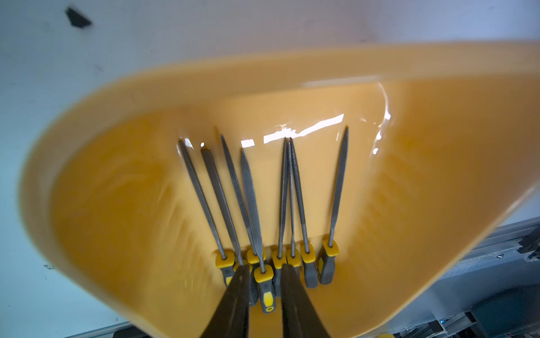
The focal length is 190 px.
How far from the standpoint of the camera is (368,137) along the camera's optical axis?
0.407 ft

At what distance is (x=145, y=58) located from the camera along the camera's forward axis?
84 mm

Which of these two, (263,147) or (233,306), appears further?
(263,147)

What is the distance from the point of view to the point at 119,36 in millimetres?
78

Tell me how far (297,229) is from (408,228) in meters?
0.082

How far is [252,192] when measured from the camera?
0.134 m

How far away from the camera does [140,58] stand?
8.3 cm

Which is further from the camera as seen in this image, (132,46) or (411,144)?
(411,144)

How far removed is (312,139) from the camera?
11.8 cm

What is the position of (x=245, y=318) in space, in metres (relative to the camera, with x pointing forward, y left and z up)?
(0.076, 0.009, -0.057)

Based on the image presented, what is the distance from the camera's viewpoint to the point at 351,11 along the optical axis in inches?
3.36

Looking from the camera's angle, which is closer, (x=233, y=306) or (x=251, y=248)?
(x=233, y=306)

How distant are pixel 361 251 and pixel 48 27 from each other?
23.5 centimetres

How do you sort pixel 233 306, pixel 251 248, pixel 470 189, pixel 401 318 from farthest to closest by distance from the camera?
1. pixel 401 318
2. pixel 251 248
3. pixel 470 189
4. pixel 233 306

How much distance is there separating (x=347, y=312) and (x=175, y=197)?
0.638 feet

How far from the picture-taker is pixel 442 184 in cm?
10.0

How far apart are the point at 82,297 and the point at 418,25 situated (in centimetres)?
33.5

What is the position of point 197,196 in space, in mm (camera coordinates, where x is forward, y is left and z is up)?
(128, 47, -19)

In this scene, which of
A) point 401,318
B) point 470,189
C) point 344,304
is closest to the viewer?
point 470,189

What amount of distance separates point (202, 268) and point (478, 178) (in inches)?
6.92

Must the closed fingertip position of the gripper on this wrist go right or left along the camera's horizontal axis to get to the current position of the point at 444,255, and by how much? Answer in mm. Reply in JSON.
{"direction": "right", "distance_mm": 100}

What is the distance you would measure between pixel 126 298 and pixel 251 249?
0.107 metres

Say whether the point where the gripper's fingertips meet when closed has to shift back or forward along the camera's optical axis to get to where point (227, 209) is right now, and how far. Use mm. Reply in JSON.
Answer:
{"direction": "forward", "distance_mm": 44}

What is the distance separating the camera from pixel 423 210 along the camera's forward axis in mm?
114

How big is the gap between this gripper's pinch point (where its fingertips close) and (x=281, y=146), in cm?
6.7

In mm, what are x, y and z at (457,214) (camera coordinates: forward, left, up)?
(96, -97, -23)

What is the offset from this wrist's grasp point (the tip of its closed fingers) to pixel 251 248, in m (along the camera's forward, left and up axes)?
(0.075, 0.014, -0.018)
